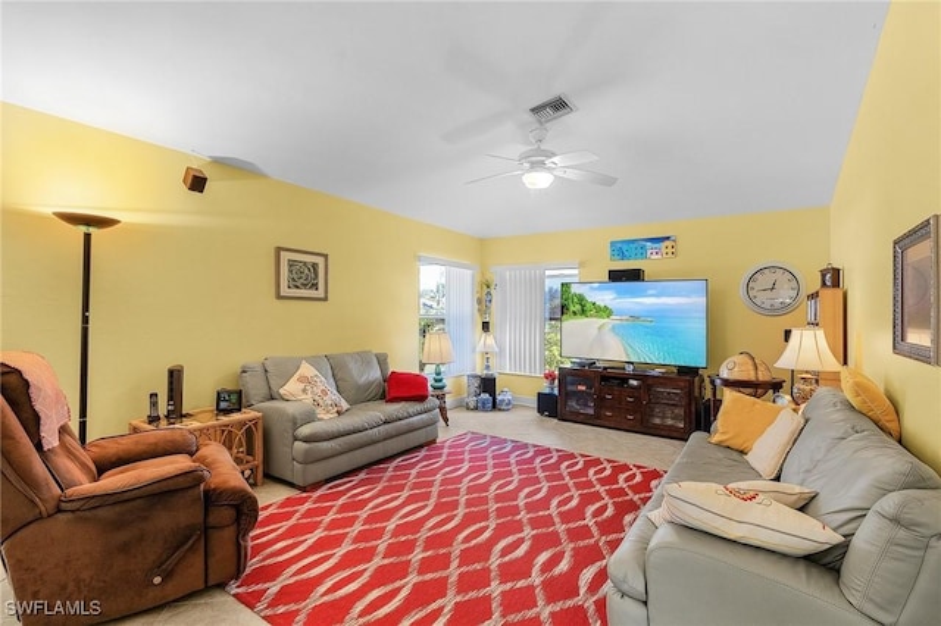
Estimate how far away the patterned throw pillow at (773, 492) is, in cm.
159.6
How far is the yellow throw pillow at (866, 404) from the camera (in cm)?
201.4
